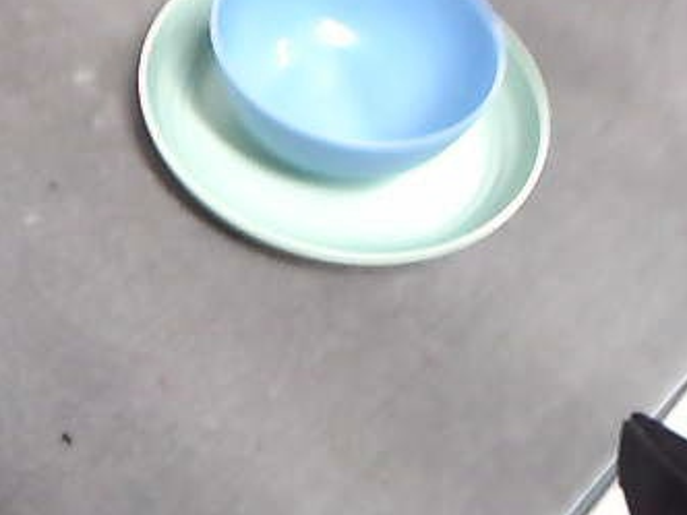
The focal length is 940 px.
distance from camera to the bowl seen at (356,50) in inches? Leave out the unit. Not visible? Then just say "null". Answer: 19.1
